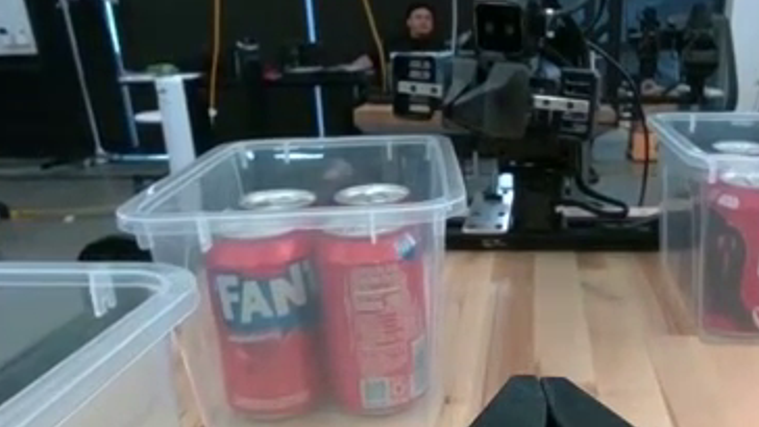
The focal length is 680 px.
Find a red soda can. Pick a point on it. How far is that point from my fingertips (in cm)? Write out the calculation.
Where the fingertips would meet: at (542, 409), depth ≈ 11.0 cm
Red soda can: at (257, 263), depth ≈ 32.5 cm
Ahead = object depth − fingertip depth = 32.5 − 11.0 = 21.5 cm
Right of the fingertips ≈ -11.7 cm
Down from the fingertips ≈ -3.3 cm
Distance = √(ahead² + right² + down²) = √(21.5² + (-11.7)² + (-3.3)²) = 24.7 cm
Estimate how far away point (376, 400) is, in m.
0.368
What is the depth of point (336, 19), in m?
2.864
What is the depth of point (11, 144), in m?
3.295
